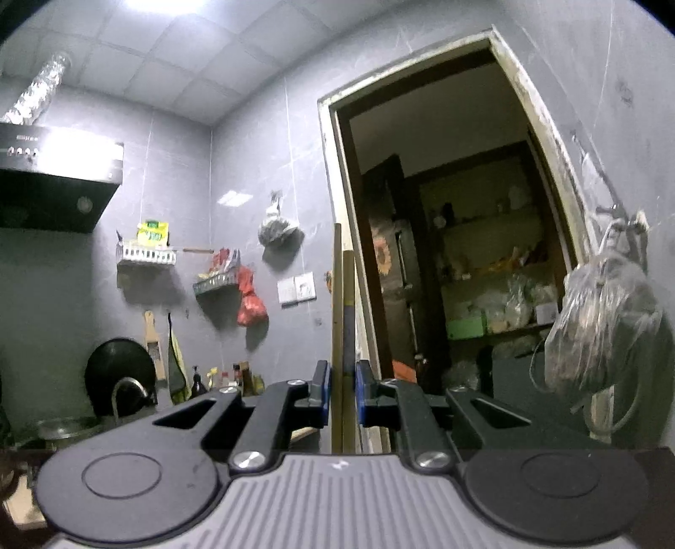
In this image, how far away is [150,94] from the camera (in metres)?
1.14

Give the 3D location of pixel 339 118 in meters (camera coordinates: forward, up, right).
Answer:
(1.153, 0.730, -0.014)

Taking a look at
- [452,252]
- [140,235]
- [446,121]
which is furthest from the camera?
[452,252]

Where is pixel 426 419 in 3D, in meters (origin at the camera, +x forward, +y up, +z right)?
(0.072, -0.031, 0.021)

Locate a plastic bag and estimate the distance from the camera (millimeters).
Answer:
(603,325), 390 millimeters

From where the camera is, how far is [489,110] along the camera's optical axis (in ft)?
5.06

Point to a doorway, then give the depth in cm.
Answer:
(443, 253), 212.2 cm

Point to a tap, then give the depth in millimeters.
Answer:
[129,381], 880 millimeters

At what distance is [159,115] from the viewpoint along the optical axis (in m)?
1.28

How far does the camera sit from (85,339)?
0.88m

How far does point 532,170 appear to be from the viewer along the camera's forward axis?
166.1 cm

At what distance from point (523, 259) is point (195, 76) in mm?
2182

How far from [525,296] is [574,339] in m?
1.57

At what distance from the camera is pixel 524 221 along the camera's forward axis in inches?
70.35

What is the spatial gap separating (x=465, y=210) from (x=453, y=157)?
1.319ft

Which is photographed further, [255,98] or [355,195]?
[255,98]

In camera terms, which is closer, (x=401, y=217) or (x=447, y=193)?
(x=401, y=217)

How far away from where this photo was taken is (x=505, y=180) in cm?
185.6

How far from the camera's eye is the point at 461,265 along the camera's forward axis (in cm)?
204.6

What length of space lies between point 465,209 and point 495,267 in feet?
1.54
